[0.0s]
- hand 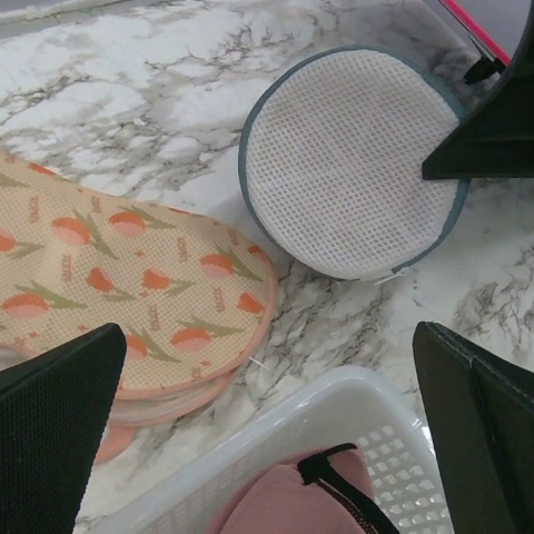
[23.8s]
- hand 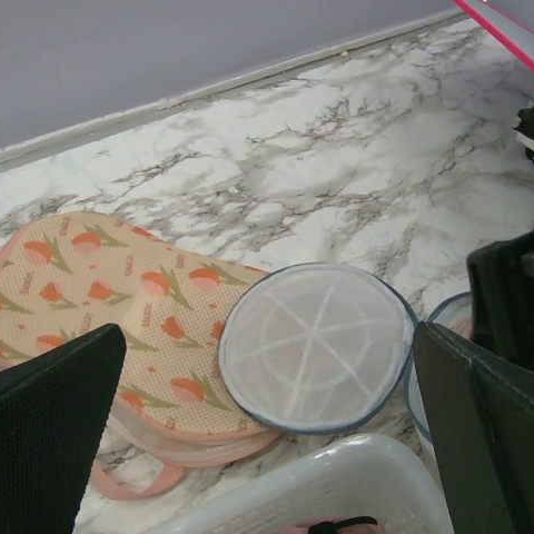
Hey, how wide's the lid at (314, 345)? 15 cm
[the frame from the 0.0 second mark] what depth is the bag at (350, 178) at 35 cm
